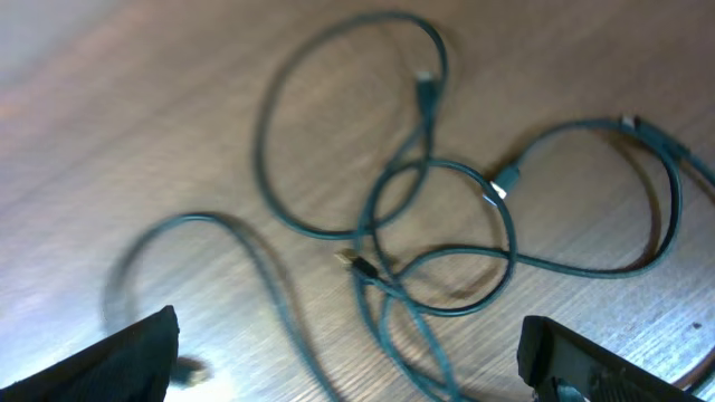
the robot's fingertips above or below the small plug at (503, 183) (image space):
below
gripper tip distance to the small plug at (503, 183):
0.209 m
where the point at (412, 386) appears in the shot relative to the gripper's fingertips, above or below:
below
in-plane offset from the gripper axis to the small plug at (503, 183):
0.109 m to the right, 0.028 m down
